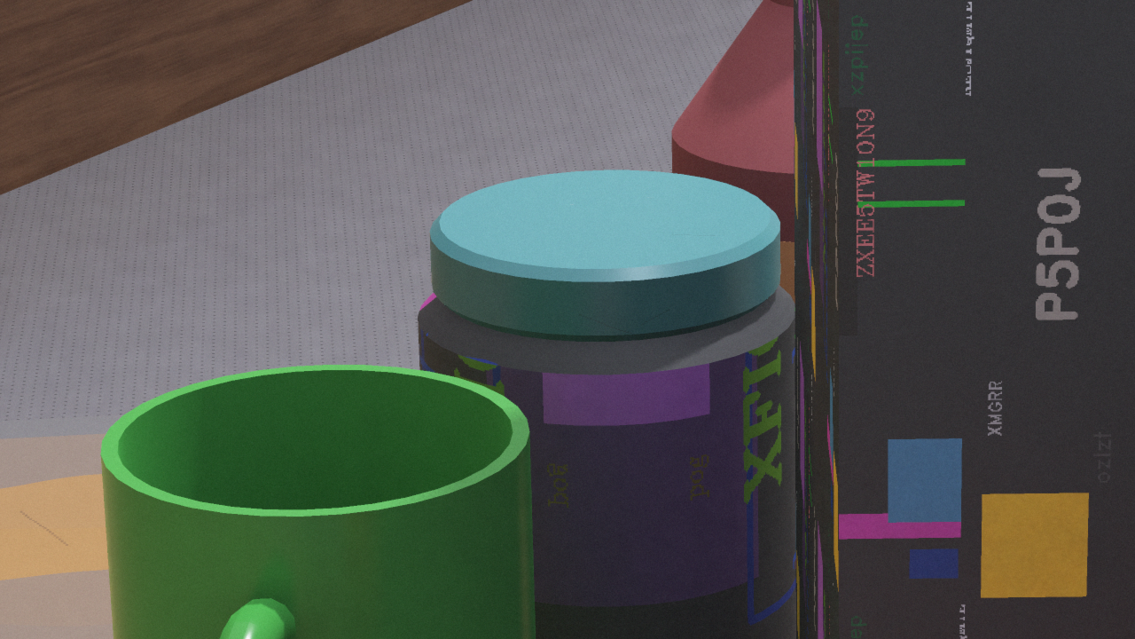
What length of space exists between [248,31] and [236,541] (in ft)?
12.944

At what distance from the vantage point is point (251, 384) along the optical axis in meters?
0.698

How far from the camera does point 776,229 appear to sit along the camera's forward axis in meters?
0.745

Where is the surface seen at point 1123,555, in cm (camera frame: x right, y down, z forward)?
(7.9, 3.3, 52.6)

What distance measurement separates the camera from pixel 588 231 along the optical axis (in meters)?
0.742

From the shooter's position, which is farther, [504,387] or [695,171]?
[695,171]

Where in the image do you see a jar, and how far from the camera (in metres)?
(634, 393), 0.722 metres

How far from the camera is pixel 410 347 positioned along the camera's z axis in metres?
3.649

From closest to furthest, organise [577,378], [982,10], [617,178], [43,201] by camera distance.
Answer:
[982,10]
[577,378]
[617,178]
[43,201]

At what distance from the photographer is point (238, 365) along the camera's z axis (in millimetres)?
3612

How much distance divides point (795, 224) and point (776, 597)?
0.087 m

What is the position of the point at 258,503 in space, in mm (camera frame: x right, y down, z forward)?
(-59, 35, 706)

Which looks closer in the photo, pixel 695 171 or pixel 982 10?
pixel 982 10

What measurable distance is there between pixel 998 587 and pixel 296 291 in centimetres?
331.4

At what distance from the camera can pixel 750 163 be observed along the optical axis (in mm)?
808

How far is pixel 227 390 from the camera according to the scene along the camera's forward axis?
0.696 meters

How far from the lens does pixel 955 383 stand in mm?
518

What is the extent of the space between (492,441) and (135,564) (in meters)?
0.074
